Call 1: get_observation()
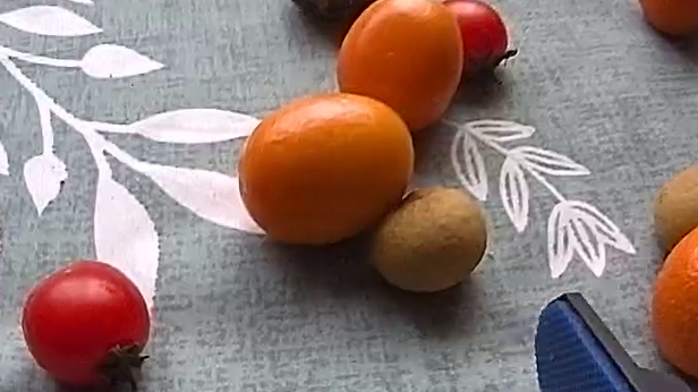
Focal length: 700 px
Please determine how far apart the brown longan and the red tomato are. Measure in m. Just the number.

0.079

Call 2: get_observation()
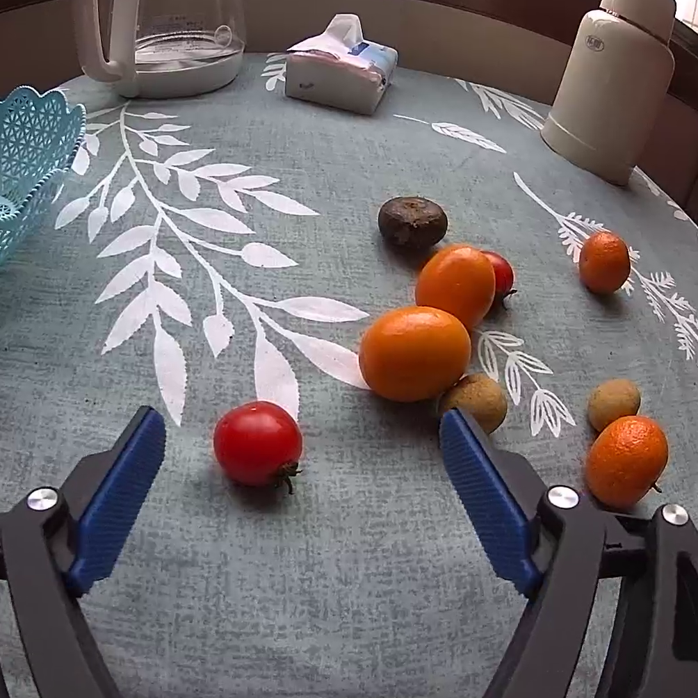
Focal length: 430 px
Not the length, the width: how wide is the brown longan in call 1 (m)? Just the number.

0.029

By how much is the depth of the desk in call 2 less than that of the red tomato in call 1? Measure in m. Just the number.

0.037

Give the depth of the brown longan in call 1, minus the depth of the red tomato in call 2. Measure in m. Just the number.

0.028

